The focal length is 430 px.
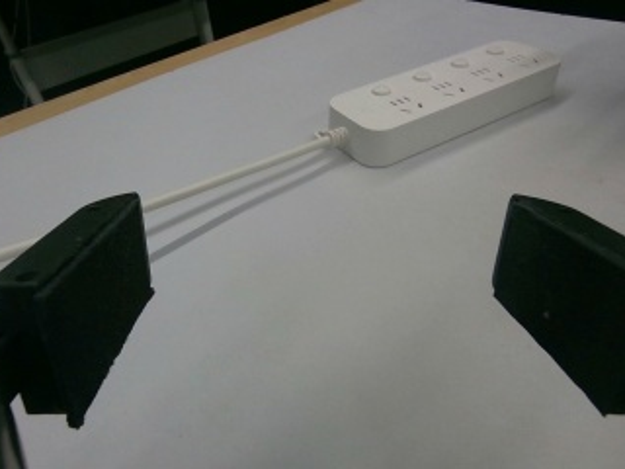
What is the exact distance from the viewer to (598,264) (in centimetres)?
7.5

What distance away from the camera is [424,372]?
0.20m

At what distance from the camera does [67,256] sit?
6.9cm

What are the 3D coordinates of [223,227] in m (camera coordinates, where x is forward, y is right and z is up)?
(0.279, -0.059, 0.005)

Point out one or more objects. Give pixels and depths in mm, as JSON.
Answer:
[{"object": "strip", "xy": [444, 96], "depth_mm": 328}]

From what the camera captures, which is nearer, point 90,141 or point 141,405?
point 141,405

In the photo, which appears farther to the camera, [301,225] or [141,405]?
[301,225]

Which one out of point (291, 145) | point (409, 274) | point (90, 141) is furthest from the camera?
point (90, 141)

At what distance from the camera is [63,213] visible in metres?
0.30

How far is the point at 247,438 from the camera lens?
178 mm

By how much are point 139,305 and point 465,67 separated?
354 mm

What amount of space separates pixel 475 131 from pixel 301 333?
233 mm

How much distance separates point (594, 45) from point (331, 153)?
33.8 centimetres

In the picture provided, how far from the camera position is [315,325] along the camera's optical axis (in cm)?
21.9

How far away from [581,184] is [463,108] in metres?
0.10

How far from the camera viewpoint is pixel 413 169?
316 mm

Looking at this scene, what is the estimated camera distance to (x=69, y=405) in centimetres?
6.9

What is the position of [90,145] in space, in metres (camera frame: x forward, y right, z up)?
(0.376, -0.203, 0.081)
